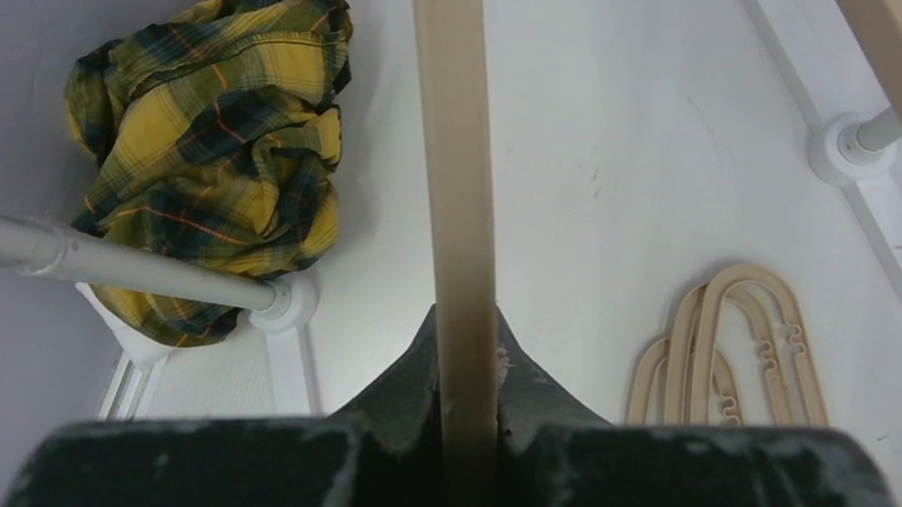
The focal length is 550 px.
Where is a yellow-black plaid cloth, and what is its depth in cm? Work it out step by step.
Location: (201, 96)
Edges: (66, 90), (338, 112)
Apparent size = sqrt((338 - 66)**2 + (112 - 90)**2) = 273 px
Actual size ~ 20.7 cm
Depth = focal length * actual size / apparent size = 550 * 20.7 / 273 = 41.7 cm
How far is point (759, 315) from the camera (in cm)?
44.9
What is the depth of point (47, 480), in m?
0.03
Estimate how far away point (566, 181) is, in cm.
49.3
